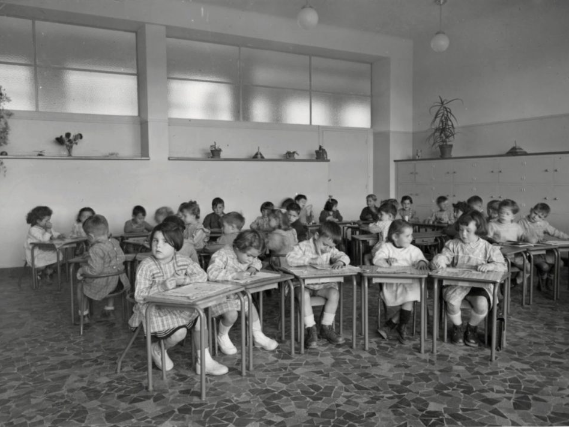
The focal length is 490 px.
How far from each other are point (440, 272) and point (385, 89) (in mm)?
8078

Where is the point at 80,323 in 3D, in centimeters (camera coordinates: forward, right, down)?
(473, -197, 106)

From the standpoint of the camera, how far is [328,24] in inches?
395

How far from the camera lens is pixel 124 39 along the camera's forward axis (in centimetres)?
860

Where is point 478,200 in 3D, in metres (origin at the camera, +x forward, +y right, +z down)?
(6.92, 2.71, -0.18)

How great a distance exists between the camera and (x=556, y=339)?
4.20m

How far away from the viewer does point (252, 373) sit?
139 inches

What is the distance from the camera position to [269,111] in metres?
10.2

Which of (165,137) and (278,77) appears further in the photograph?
(278,77)

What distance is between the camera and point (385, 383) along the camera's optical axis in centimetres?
335

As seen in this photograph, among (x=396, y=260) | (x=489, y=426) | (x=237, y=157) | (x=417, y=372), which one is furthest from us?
(x=237, y=157)

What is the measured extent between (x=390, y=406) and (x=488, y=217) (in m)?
4.05

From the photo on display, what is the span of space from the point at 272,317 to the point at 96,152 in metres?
5.08

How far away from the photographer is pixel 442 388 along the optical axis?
10.7ft

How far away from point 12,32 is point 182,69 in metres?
2.79

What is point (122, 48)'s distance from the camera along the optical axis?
338 inches

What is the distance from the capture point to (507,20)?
919 cm

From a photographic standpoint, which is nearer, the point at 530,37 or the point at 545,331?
the point at 545,331

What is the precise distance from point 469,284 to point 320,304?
121cm

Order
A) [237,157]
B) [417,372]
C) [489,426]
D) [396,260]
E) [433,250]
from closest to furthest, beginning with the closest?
[489,426] < [417,372] < [396,260] < [433,250] < [237,157]

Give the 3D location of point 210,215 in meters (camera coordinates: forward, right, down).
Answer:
(7.97, -1.20, 0.04)

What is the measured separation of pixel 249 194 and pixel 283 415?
22.7 feet

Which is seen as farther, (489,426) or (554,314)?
(554,314)
